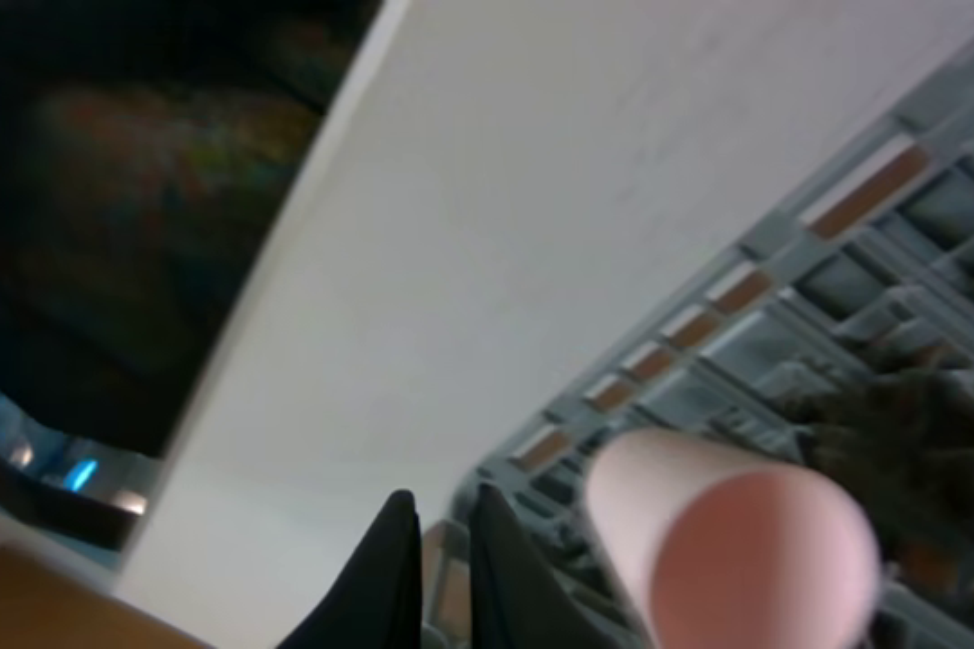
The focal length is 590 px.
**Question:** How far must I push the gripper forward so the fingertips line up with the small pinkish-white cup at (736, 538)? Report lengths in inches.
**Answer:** About 2.4 in.

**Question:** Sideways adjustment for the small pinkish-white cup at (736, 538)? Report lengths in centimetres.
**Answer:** 9.2 cm to the right.

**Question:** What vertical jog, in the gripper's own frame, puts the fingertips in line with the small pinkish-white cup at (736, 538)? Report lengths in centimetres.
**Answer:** 6.2 cm down.

